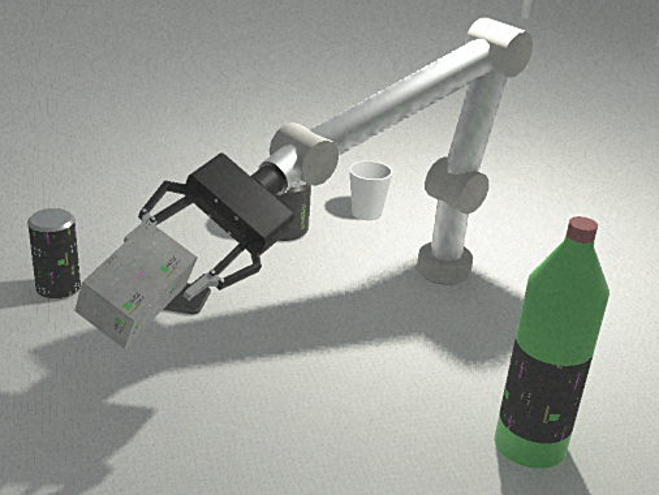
Let me know whether the cup near <369, 188> is farther from the camera than 260 cm.
Answer: No.
Check whether the bottle near <552, 351> lies at a greater depth than the can near <54, 253>.
Answer: No.
How far does the camera sit from the box near <134, 284>? Roughly is fine.
Answer: 104 cm.
Guess how far the spot at <112, 305> is from the lens. Roughly is fine.
Answer: 101 cm.
From where this photo was taken, how far away is the spot at <499, 429>? Roughly is fine.
Answer: 115 cm.
Please report the distance between the lens and the spot at <552, 357>. Roughly is fine.
Answer: 105 cm.
